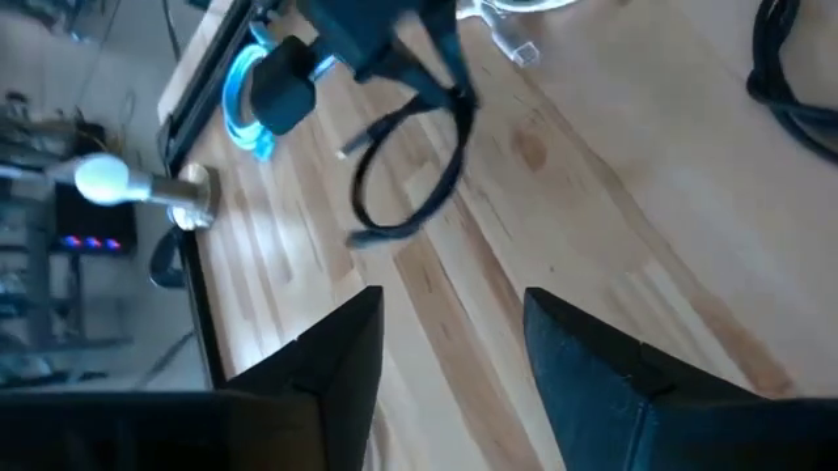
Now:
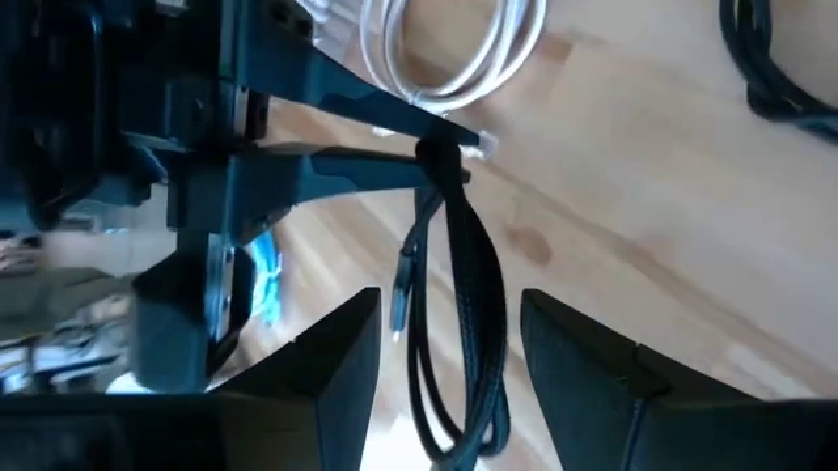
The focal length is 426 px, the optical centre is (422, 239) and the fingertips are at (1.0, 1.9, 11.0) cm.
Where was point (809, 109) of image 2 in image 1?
[782, 97]
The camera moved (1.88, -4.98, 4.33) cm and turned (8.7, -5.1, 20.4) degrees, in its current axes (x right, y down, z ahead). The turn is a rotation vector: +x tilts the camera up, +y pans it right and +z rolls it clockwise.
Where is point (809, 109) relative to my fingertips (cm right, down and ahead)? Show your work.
Same point in image 1: (782, 97)
Lens distortion: small
Corrected for the turn = (782, 97) rotated by (-8.7, 5.1, -20.4) degrees = (762, 34)
Parallax in y = 34 − 109 = -75 px
Pixels from centre = 34 − 239 = -205 px
Depth = (focal length × move down − pixels from centre × move ahead) ÷ parallax = (426 × (-4.98) − (-205) × 4.33) ÷ (-75) = (-2121.48 − (-887.65)) ÷ (-75) = -1233.83 ÷ (-75) = 16.5 cm
Right of the camera ≈ 15.3 cm
Down from the camera ≈ -5.1 cm
From the fingertips = (right, down, depth) − fingertips = (15.3, -5.1, 16.5) − (1.0, 1.9, 11.0) = (14.3, -7.0, 5.5) cm
Between the fingers? no
